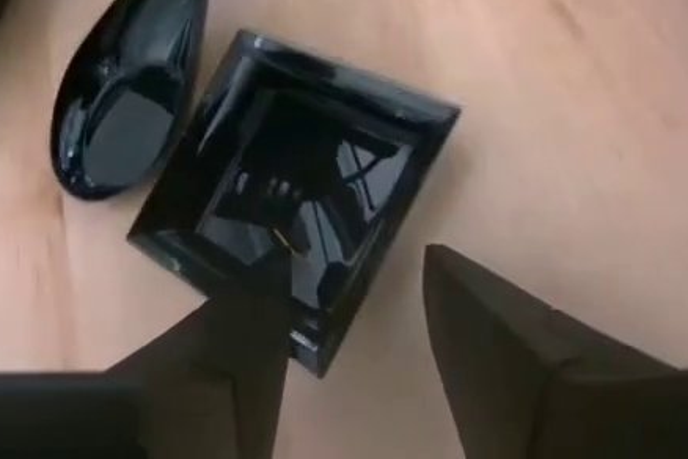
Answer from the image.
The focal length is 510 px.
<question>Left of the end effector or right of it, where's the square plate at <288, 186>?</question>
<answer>left</answer>
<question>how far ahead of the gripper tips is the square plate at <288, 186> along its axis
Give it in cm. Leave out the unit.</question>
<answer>1.8</answer>
